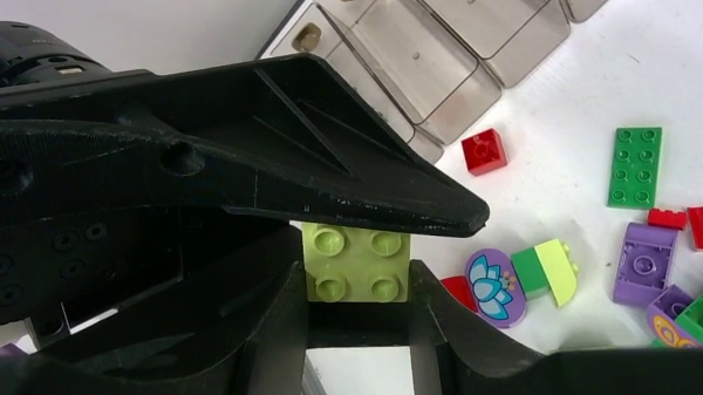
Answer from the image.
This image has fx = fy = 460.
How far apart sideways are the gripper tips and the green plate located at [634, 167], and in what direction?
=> 20.3cm to the right
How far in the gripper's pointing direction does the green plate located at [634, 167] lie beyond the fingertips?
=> 16.9cm
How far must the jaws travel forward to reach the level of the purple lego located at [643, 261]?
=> 10.0cm
